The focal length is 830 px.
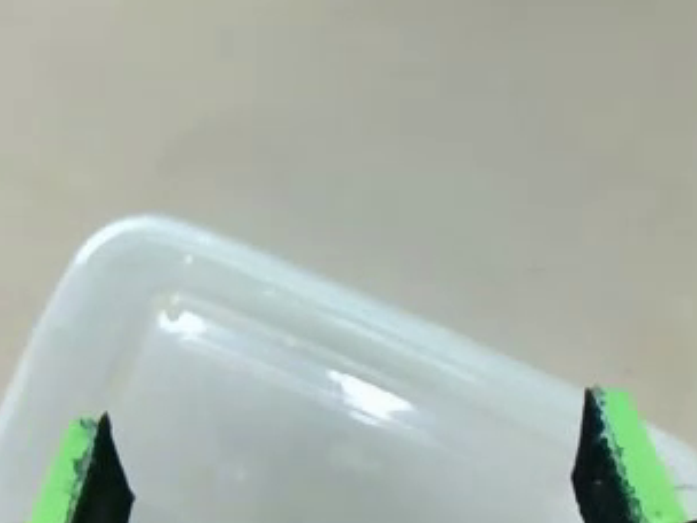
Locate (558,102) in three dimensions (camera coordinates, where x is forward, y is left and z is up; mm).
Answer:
(483, -126, 95)

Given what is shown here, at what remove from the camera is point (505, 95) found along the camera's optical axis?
481 mm

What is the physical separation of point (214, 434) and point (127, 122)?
182mm

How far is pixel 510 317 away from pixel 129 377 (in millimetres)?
214

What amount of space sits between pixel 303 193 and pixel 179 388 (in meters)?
0.128

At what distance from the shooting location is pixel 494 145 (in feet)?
1.562

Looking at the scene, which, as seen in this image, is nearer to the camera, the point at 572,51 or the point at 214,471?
the point at 214,471

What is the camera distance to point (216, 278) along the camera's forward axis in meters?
0.452

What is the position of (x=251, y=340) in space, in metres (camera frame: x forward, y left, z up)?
(0.450, 0.053, -0.043)

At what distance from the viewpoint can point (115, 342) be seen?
44.3 centimetres

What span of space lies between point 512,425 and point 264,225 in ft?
0.584

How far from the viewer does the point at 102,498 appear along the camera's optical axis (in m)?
0.125

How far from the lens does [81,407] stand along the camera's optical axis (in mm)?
437

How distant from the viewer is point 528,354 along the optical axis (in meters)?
0.462

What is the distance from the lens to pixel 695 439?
0.464m

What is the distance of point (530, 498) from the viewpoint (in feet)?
1.481

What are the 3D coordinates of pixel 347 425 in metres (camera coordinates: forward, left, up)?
(0.448, 0.000, -0.089)

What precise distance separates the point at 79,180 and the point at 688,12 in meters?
0.399

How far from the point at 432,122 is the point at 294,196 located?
0.091 metres
